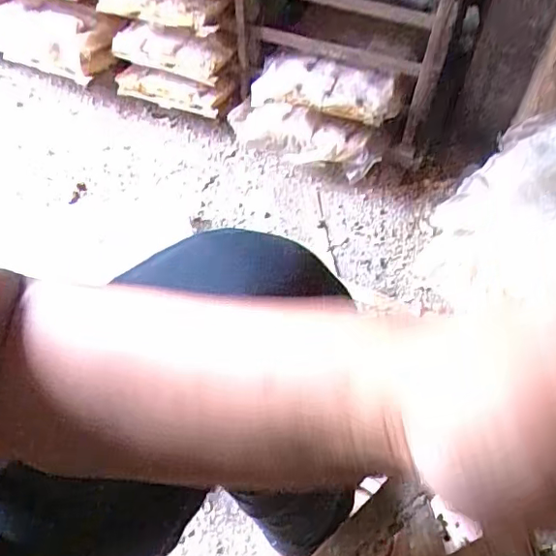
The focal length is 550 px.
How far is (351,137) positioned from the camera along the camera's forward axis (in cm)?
97.8

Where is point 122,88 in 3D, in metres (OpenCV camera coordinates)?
(-0.332, -0.404, 1.164)

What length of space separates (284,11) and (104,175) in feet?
1.559

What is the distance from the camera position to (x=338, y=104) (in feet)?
3.039

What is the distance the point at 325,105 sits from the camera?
0.929m

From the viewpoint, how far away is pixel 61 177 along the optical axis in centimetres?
110.0

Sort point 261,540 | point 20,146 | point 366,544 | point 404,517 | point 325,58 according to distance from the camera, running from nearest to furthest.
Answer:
point 404,517, point 366,544, point 261,540, point 325,58, point 20,146

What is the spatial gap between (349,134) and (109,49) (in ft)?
1.750

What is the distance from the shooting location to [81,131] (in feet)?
4.024

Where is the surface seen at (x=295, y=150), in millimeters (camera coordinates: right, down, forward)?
(34, -242, 1038)

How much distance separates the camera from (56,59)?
3.982ft

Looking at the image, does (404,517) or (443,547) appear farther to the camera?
(404,517)

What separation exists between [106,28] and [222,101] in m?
0.269

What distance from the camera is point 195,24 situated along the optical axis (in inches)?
38.30

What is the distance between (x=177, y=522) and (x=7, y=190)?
93.2 centimetres

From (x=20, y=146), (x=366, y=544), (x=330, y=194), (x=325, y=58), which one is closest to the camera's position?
(x=366, y=544)

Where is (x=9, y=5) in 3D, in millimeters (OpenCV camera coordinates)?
(-564, -572, 1145)

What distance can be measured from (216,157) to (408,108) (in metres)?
0.409

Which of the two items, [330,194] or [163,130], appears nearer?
[330,194]

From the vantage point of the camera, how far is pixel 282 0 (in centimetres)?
92.5

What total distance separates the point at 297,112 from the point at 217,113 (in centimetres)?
20.1

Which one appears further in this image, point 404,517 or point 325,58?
point 325,58

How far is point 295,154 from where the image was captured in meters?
1.047
